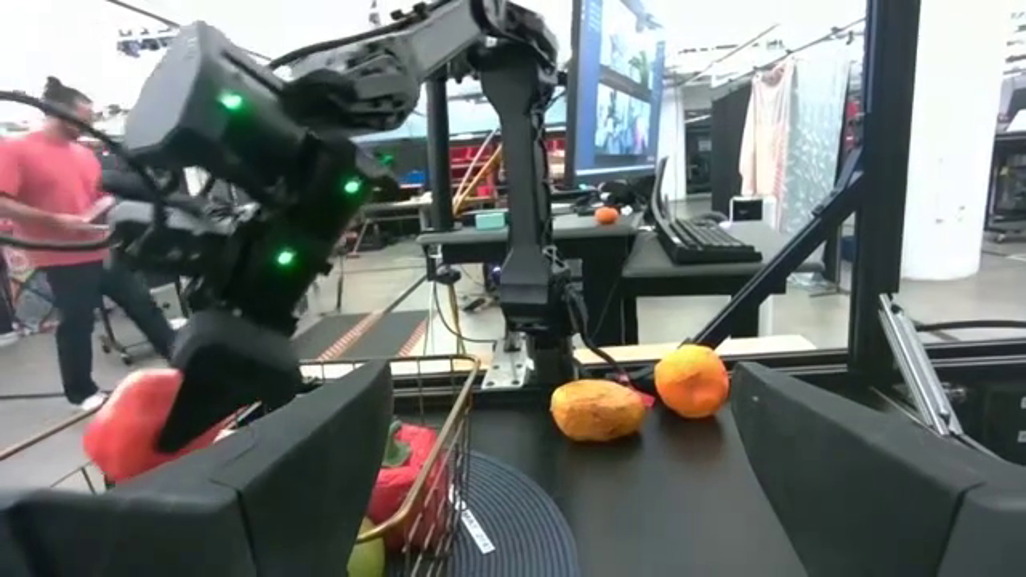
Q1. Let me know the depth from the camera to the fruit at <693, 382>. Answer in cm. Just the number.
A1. 51.8

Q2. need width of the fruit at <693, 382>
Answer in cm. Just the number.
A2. 7.1

